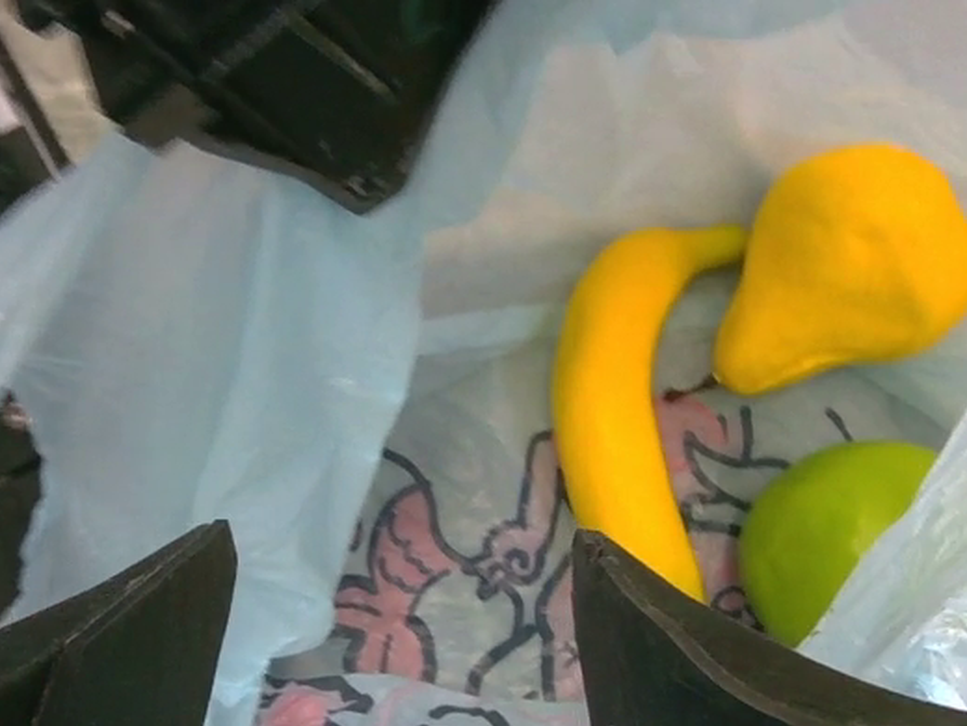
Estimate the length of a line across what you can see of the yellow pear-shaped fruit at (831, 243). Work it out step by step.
Actual size ≈ 7.1 cm
Edge pixels: (810, 156), (861, 362)
Apparent size = sqrt((861 - 810)^2 + (362 - 156)^2) = 212 px
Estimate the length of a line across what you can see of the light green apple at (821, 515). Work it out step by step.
Actual size ≈ 6.9 cm
Edge pixels: (751, 606), (879, 441)
Apparent size = sqrt((879 - 751)^2 + (606 - 441)^2) = 209 px
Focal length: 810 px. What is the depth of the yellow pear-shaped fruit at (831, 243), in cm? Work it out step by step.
Depth = focal length * actual size / apparent size = 810 * 7.1 / 212 = 27.1 cm
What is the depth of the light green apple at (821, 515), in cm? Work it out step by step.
Depth = focal length * actual size / apparent size = 810 * 6.9 / 209 = 26.7 cm
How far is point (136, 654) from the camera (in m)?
0.104
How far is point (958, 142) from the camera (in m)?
0.327
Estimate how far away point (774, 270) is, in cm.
27.5
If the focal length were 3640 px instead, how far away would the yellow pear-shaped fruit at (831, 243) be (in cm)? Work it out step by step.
Depth = focal length * actual size / apparent size = 3640 * 7.1 / 212 = 121.9 cm
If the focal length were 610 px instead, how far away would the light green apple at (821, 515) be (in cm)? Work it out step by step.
Depth = focal length * actual size / apparent size = 610 * 6.9 / 209 = 20.1 cm
